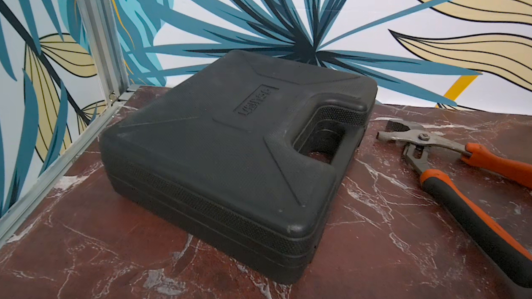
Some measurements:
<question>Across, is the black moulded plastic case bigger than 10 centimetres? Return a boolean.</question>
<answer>True</answer>
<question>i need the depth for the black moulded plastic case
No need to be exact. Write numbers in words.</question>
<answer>Twenty-one centimetres.</answer>
